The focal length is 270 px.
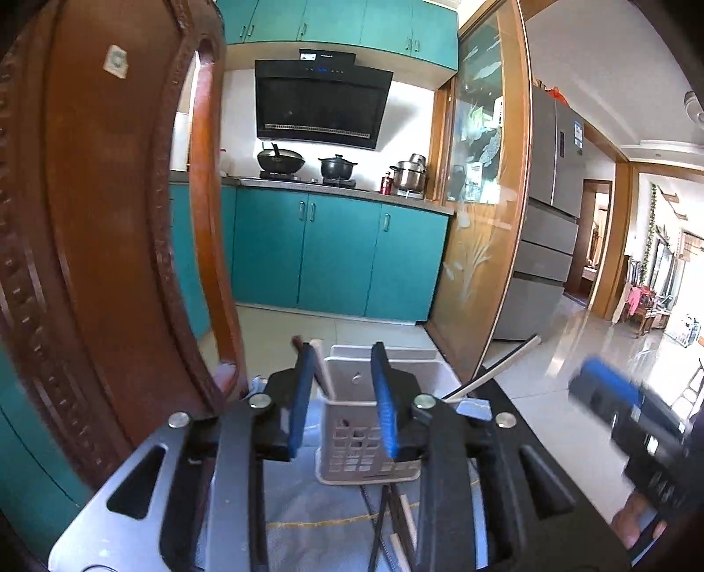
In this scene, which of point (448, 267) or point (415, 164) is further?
point (415, 164)

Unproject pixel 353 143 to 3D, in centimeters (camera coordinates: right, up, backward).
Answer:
(10.0, 102.8, -179.2)

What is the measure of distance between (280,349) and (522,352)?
123.9 cm

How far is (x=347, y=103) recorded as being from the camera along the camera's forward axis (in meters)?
1.551

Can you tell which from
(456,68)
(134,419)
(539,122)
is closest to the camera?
(134,419)

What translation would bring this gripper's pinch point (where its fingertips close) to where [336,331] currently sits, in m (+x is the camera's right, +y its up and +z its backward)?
(-0.023, -0.242, -1.439)

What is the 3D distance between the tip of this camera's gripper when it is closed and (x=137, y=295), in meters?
0.148

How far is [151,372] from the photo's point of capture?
157mm

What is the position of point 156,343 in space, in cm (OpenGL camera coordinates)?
(-14.2, -4.6, -17.2)

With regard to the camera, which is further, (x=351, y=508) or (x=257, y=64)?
(x=257, y=64)

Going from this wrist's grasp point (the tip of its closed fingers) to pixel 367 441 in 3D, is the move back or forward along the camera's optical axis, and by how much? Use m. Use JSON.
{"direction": "forward", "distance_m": 0.112}

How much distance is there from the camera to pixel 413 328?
172.6 cm

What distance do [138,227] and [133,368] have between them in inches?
3.92

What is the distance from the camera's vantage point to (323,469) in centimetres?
26.3

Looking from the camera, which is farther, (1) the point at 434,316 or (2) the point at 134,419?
(1) the point at 434,316

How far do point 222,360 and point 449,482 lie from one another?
344 mm

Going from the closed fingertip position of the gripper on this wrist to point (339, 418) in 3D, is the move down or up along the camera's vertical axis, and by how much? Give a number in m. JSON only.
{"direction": "down", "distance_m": 0.088}

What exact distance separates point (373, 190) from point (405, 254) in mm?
645

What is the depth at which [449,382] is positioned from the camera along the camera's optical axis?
0.882 feet

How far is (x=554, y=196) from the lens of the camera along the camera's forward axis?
4.318 ft

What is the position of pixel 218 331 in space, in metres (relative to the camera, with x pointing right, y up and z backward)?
(-0.158, -0.063, -0.325)

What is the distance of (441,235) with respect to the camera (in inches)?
61.69

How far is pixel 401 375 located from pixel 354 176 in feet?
6.560

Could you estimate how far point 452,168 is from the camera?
62.67 inches

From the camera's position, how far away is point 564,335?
6.162ft

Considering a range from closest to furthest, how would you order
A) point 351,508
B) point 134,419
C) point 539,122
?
1. point 134,419
2. point 351,508
3. point 539,122

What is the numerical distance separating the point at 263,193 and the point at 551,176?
1854 millimetres
